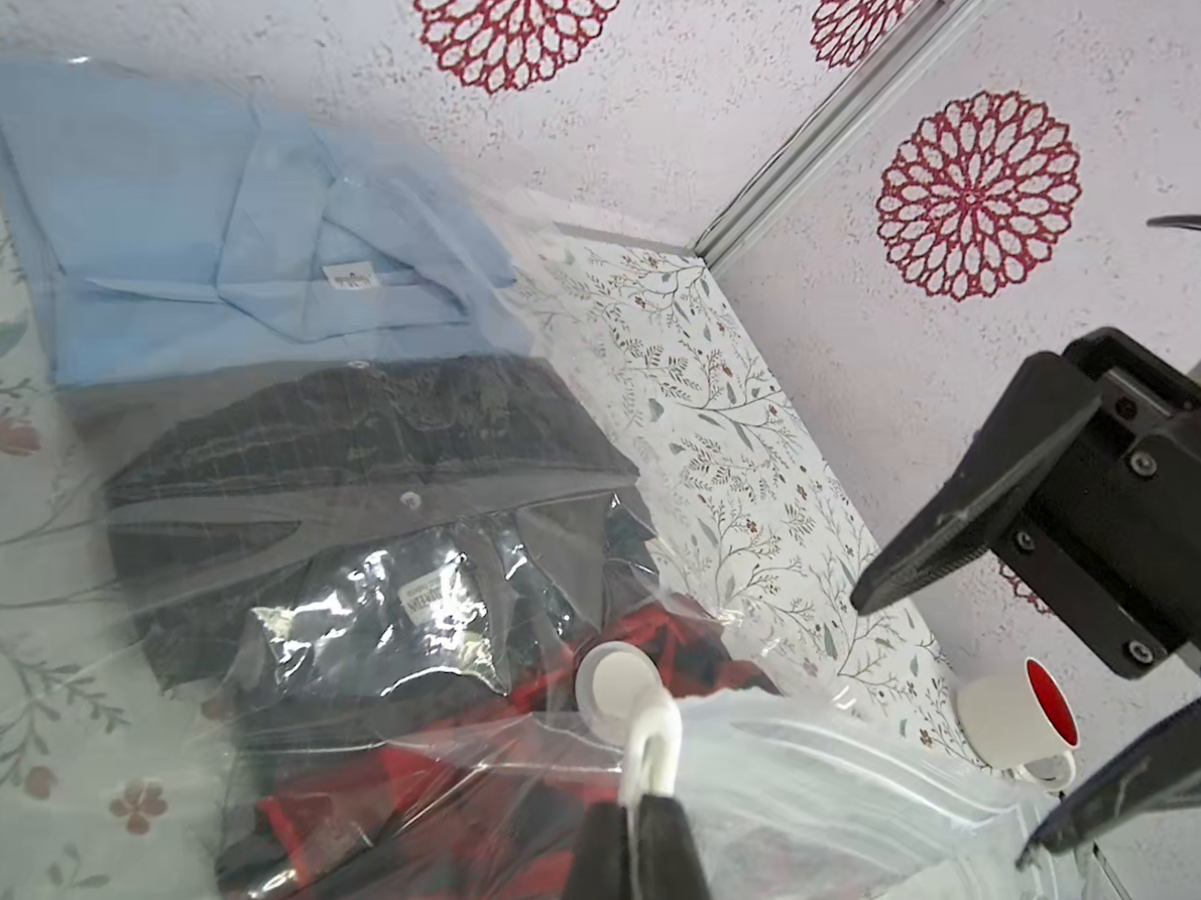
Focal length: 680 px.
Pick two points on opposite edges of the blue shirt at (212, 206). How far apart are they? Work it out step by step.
Actual size: about 29.0 cm
Endpoints: (9, 223), (457, 186)
Apparent size = sqrt((457 - 9)^2 + (223 - 186)^2) = 450 px
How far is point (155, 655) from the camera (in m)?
0.263
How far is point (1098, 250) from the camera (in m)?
0.690
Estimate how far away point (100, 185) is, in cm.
35.0
